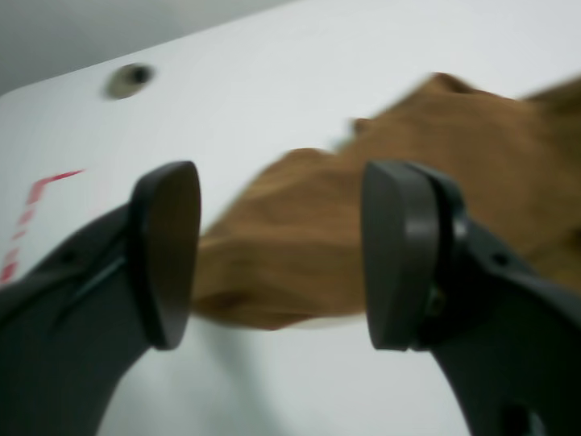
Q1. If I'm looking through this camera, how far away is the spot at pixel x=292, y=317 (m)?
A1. 0.273

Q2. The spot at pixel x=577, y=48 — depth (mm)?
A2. 340

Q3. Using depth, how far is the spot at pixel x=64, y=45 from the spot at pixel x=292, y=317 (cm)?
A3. 62.1

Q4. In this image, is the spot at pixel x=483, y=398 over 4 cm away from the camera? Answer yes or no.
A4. Yes

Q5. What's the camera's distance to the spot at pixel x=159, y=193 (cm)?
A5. 9.6

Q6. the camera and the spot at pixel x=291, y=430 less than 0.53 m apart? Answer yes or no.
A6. Yes

